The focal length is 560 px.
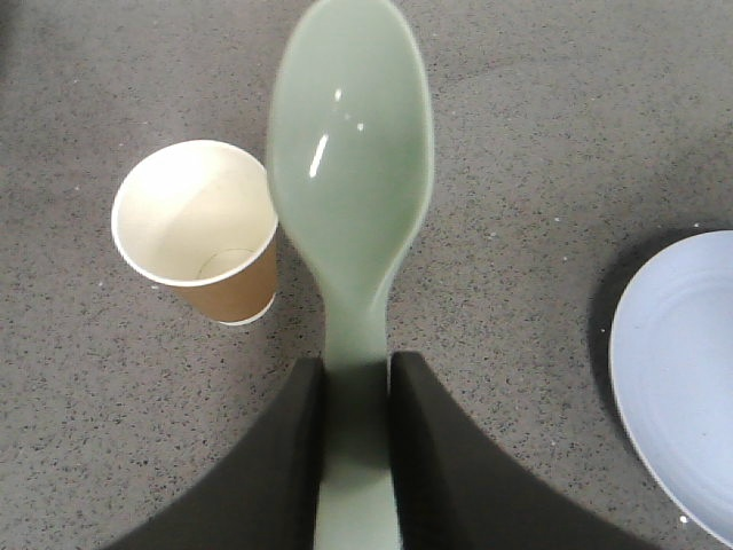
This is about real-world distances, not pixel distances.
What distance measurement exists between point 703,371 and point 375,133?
14.27 inches

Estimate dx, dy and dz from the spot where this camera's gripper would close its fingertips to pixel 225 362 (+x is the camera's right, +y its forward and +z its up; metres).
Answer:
(-0.090, 0.275, -0.047)

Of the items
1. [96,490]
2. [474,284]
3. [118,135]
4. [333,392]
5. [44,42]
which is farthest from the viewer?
[44,42]

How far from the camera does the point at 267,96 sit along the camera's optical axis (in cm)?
49.1

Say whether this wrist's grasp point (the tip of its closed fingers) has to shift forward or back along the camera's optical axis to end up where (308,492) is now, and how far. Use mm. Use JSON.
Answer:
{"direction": "back", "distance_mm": 41}

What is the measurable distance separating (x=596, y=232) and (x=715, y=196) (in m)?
0.11

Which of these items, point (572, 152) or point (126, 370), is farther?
point (572, 152)

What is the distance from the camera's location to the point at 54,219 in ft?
1.44

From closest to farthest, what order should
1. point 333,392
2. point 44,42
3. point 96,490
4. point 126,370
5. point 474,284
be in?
point 333,392 < point 96,490 < point 126,370 < point 474,284 < point 44,42

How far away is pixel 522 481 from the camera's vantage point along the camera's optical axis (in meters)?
0.07

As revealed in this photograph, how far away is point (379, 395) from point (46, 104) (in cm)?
47.9

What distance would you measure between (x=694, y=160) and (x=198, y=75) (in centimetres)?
42.8

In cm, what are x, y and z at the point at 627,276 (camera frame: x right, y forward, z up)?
(20.6, 43.0, -1.9)

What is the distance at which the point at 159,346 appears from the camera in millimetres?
399

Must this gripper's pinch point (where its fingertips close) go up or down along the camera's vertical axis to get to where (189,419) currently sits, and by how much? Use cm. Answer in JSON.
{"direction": "down", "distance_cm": 8.2}

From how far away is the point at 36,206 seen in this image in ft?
1.45

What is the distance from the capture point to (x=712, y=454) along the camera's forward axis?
0.37m

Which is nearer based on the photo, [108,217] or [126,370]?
[126,370]

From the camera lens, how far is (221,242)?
413mm

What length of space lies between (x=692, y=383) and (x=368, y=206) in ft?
1.18

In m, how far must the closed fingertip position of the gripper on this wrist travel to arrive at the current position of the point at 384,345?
0.01

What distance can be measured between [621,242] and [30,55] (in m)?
0.52

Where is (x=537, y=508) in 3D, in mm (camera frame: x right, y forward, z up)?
(21, 66, -30)

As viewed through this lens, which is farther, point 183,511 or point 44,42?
point 44,42

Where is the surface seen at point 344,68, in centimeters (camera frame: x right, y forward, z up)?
(-0.3, 15.3, 4.9)

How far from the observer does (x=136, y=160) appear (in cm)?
46.1

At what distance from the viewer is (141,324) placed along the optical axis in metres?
0.41
